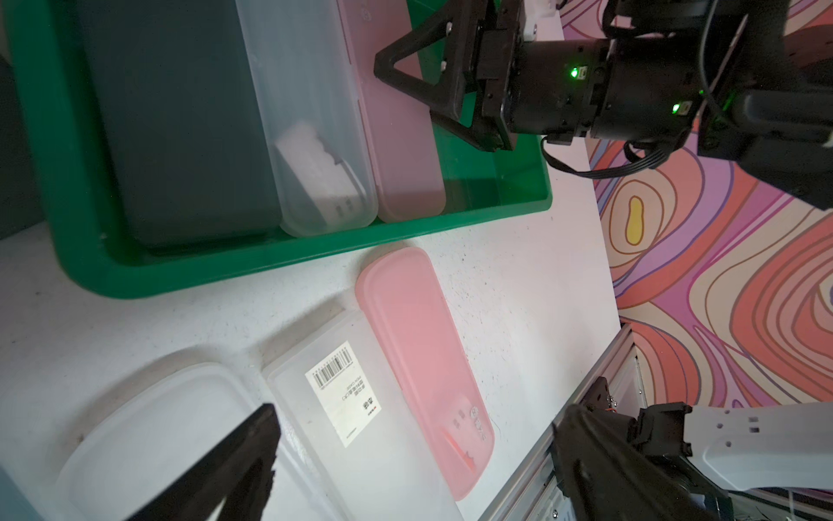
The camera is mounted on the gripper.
<question>How far apart are the fingertips and the pink pencil case near <400, 297> in centimetres? Format: JSON</question>
<answer>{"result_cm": 14.8}</answer>
<question>For the barcode label near <336, 364>, what's the left/right correction for the gripper in centimetres? Format: JSON Count left as positive.</question>
<answer>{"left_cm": 5.3}</answer>
<question>How far from the tips of my gripper is the green storage box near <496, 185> in centimetres? Format: JSON</question>
<answer>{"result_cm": 31.8}</answer>
